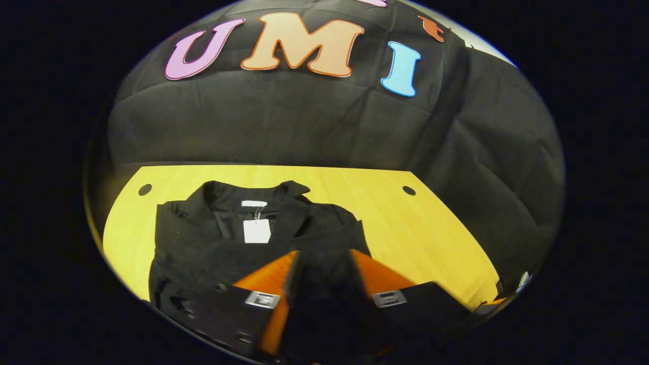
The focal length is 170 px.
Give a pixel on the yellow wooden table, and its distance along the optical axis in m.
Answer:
[421, 238], 0.293 m

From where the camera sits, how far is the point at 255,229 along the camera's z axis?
0.262 metres

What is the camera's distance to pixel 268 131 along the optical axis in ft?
1.544

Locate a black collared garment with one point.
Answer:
(203, 238)

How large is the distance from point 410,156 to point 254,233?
0.637 metres

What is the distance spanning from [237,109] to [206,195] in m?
0.307

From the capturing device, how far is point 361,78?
1.298ft

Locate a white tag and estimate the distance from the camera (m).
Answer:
[256, 231], 0.259 m

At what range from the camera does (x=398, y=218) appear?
0.345 m

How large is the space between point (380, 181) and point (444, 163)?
1.443ft

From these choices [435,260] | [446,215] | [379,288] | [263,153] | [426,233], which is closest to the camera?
[379,288]

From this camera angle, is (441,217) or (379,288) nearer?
(379,288)

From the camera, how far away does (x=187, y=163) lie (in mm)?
423

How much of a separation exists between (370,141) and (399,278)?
0.544m

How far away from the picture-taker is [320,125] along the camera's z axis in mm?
501

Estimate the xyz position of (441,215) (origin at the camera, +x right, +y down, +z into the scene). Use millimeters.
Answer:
(353, 105, 383)

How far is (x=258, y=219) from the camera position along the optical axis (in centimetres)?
28.5

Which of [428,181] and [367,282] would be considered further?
[428,181]

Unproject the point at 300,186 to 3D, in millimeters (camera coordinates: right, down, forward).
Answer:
(-47, 5, 315)

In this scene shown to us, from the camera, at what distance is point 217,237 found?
20.7 cm
